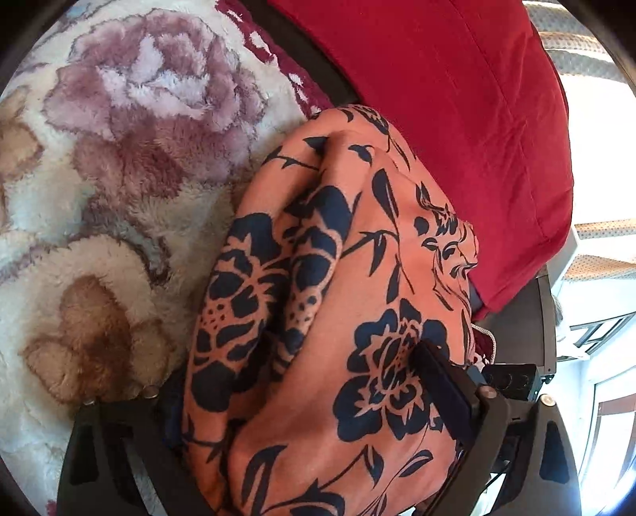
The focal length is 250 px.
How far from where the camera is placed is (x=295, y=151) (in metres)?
0.098

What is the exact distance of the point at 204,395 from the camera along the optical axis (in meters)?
0.064

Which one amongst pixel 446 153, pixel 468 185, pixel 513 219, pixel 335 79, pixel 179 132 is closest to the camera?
pixel 179 132

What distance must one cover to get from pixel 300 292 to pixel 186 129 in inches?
3.98

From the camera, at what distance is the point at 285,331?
0.248ft

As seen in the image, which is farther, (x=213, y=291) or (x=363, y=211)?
(x=363, y=211)

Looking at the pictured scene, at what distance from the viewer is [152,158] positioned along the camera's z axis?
0.081 metres

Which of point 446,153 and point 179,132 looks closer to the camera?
point 179,132

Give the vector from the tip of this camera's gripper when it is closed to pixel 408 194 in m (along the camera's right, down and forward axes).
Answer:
(0.055, -0.081, 0.003)

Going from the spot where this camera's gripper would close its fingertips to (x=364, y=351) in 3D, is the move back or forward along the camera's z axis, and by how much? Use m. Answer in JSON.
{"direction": "back", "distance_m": 0.045}

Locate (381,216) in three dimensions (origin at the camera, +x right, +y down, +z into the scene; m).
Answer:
(0.028, -0.025, 0.103)

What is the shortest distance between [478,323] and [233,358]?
2.773ft

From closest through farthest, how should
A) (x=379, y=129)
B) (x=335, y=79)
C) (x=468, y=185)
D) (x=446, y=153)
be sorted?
1. (x=379, y=129)
2. (x=335, y=79)
3. (x=446, y=153)
4. (x=468, y=185)

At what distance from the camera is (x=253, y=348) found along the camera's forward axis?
76 mm

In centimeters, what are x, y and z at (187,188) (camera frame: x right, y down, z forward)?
(-6.1, -4.0, 9.8)

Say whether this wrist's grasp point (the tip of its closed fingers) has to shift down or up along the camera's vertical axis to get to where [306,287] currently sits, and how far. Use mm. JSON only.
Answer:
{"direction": "up", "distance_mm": 30}

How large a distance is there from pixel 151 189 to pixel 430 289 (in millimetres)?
154

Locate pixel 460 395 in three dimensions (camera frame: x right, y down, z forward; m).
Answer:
(0.053, 0.046, 0.071)

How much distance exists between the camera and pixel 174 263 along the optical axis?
94 mm

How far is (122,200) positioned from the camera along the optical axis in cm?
7.1

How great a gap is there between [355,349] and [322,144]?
0.304ft

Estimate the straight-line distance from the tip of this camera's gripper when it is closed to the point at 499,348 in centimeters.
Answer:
106.1

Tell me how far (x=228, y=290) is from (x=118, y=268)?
48 mm

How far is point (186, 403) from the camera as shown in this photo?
64 millimetres

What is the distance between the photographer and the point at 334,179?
90mm

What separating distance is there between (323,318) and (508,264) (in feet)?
2.261

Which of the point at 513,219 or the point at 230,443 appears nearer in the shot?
the point at 230,443
